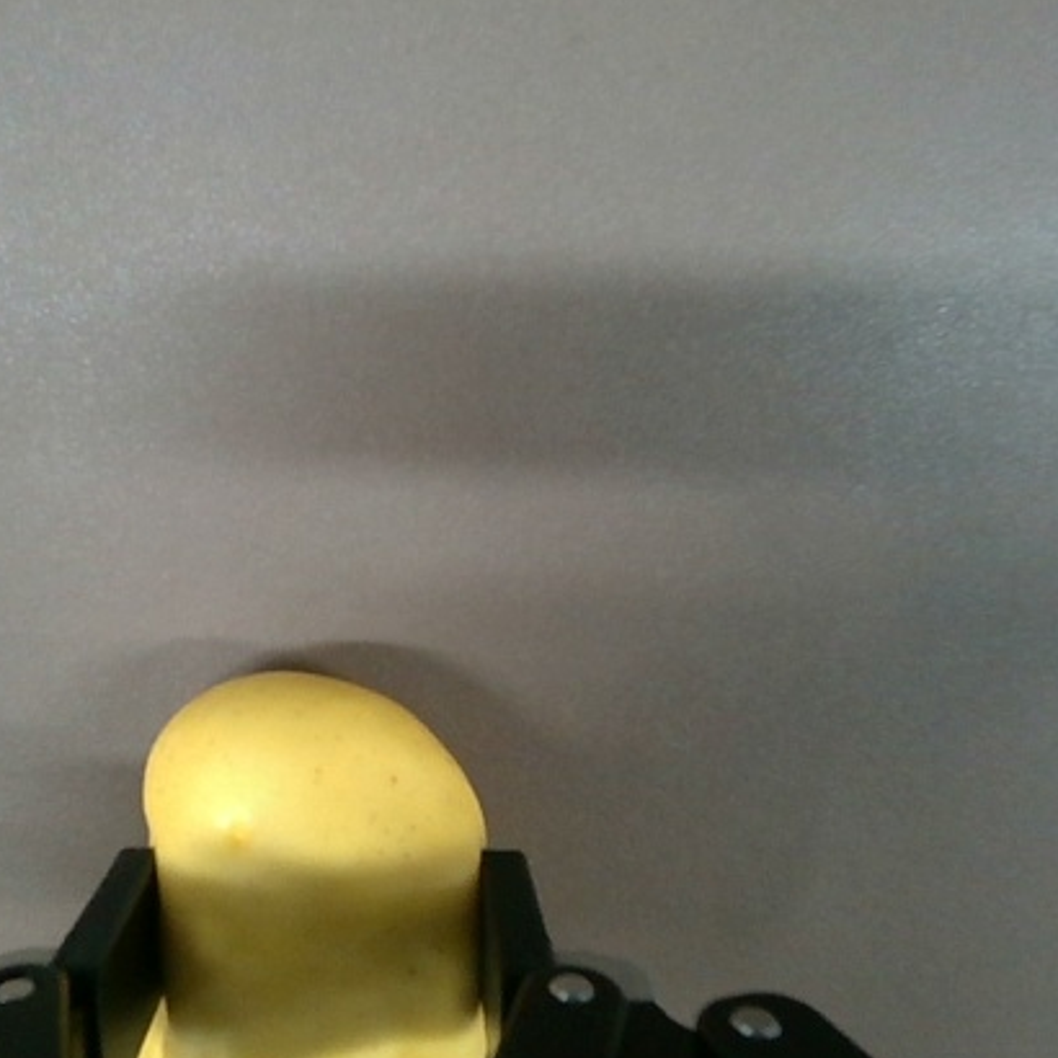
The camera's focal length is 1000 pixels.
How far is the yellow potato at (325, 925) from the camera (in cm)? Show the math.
Real size ≈ 4.4 cm
Endpoints: (163, 925), (476, 925)
Size in pixels = 476 - 163 = 313 px
Depth = focal length * real size / size in pixels = 1000 * 4.4 / 313 = 14.1 cm
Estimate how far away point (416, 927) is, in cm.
13.8
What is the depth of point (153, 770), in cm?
14.7
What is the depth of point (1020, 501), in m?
0.155
